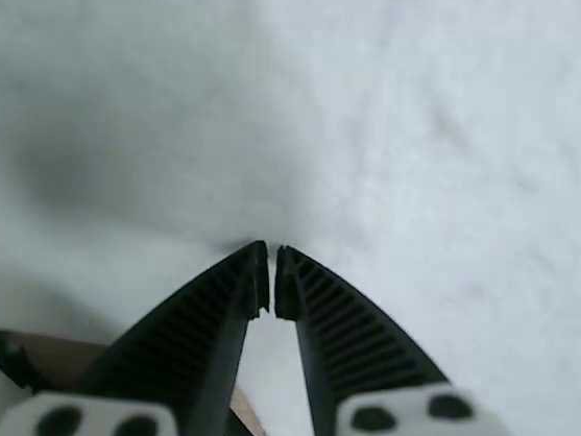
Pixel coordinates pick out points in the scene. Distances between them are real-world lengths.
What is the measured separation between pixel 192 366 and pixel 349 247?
5.2cm

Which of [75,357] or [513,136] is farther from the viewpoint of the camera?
[75,357]

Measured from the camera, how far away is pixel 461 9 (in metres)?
0.095

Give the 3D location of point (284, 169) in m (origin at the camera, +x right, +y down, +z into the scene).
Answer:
(-0.002, -0.012, 0.114)

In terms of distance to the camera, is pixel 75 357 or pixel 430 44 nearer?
pixel 430 44

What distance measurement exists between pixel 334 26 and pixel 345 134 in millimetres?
24

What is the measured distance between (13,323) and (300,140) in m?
0.103

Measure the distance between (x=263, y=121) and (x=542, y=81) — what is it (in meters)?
0.062

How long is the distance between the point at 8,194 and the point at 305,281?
8.0 centimetres

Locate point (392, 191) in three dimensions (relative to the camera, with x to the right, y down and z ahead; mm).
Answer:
(25, -7, 114)

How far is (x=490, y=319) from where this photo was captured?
0.131 metres

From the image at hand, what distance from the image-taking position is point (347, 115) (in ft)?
0.349

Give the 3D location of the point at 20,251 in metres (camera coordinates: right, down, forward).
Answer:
(-0.074, 0.009, 0.131)

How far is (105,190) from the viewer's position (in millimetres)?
121

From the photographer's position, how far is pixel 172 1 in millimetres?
98

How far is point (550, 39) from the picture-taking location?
9.6 centimetres

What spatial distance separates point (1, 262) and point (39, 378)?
0.041 metres

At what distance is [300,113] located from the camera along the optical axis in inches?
4.20

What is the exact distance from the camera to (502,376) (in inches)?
5.53

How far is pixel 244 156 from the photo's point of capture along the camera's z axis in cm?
11.3
